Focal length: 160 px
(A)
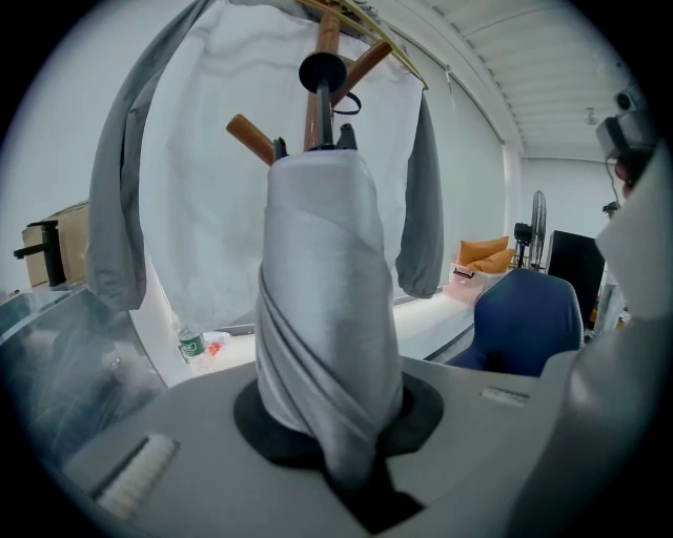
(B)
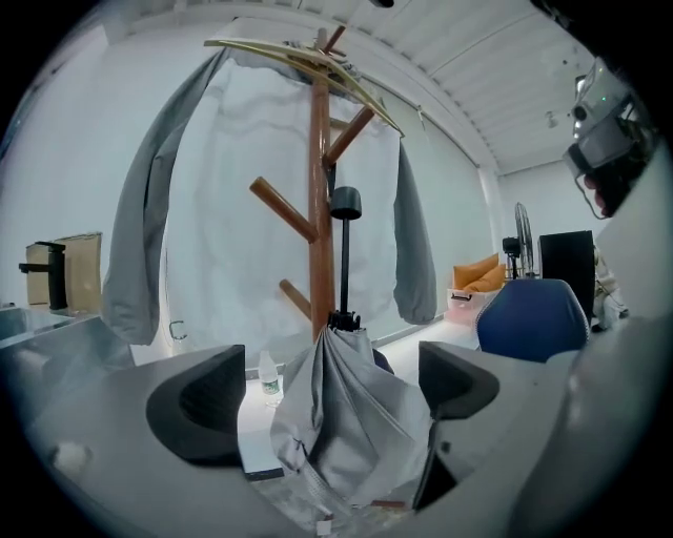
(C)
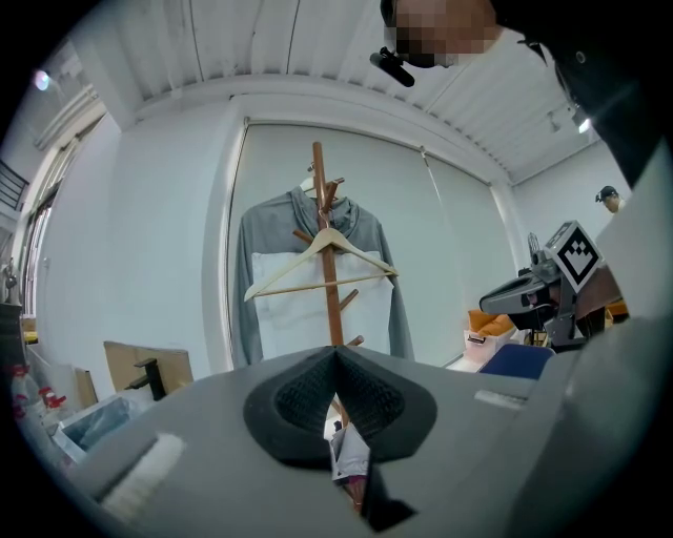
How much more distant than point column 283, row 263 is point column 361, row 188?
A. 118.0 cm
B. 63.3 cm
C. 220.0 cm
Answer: B. 63.3 cm
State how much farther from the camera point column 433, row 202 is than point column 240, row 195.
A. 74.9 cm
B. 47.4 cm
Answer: B. 47.4 cm
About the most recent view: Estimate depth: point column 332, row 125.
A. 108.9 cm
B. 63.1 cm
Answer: A. 108.9 cm
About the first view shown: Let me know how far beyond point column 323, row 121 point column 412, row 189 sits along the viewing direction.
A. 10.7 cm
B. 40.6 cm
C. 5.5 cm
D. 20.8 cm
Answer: D. 20.8 cm
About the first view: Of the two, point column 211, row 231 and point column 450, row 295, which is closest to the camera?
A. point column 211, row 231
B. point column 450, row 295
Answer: A. point column 211, row 231
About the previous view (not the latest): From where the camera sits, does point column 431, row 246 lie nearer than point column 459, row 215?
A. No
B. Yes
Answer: B. Yes
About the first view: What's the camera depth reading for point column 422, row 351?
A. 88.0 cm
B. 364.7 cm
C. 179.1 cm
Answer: A. 88.0 cm
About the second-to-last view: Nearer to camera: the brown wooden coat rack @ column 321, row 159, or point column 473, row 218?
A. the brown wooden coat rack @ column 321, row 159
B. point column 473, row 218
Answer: A. the brown wooden coat rack @ column 321, row 159
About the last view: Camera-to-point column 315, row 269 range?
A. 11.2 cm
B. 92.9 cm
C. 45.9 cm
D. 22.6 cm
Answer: C. 45.9 cm
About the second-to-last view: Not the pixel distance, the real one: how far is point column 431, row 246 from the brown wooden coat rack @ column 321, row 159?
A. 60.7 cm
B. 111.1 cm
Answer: B. 111.1 cm
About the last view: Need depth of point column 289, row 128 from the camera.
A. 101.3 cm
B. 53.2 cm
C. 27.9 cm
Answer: A. 101.3 cm
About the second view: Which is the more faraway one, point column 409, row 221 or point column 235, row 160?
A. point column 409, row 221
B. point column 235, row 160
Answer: A. point column 409, row 221
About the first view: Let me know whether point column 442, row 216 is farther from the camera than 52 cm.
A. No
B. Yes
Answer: A. No
